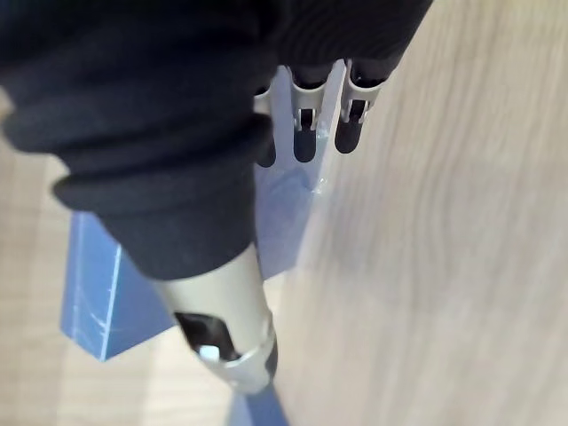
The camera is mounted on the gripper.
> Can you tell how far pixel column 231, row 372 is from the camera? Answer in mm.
69mm
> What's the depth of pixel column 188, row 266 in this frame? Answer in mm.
55mm
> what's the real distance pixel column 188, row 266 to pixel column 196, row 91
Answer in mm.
33mm
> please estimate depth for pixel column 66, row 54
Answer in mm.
39mm
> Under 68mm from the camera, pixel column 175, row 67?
yes
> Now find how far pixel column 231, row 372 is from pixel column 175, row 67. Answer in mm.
68mm
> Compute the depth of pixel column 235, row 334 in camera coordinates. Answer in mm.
64mm
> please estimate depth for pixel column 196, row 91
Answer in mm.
44mm
